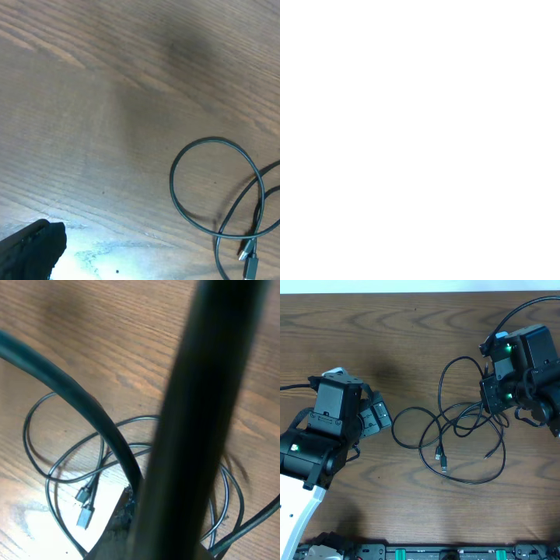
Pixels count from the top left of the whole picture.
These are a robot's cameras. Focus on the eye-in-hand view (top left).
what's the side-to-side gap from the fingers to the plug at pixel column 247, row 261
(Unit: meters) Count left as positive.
-0.096
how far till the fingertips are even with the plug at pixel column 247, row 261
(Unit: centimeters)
15.7
